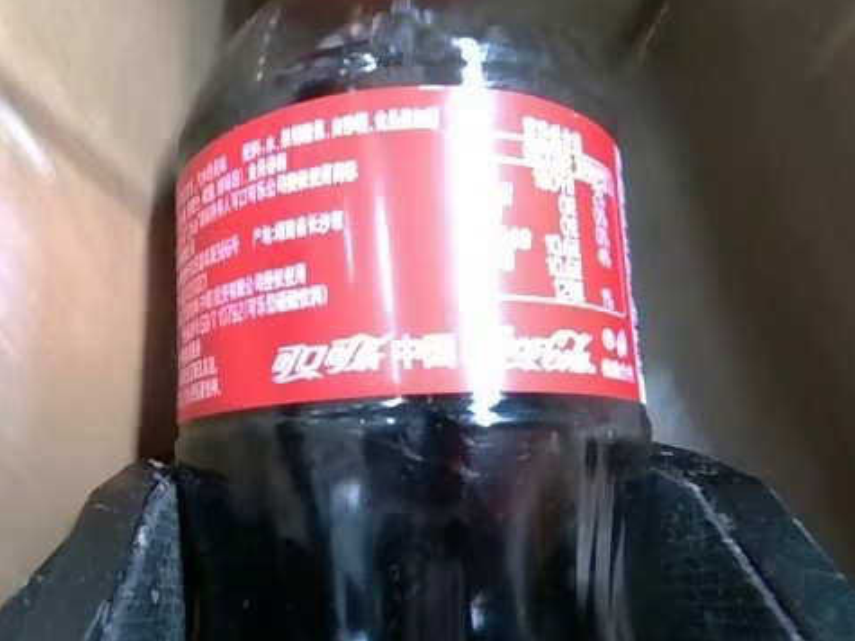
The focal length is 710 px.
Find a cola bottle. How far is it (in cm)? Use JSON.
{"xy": [413, 420], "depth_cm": 7.4}
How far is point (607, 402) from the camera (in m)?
0.082
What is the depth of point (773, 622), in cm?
6.5
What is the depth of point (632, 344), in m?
0.090
